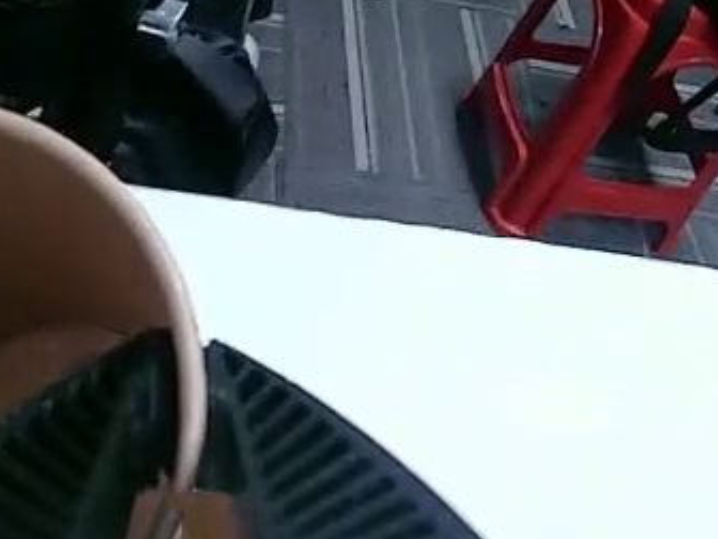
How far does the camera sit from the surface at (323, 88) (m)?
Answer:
1.586 m.
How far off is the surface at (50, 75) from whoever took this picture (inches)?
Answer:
27.8 in.
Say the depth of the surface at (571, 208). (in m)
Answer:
1.416 m.
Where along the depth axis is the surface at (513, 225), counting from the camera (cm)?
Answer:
147.2 cm.
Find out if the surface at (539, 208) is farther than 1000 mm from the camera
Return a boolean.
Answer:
True
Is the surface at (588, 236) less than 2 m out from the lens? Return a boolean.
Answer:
True
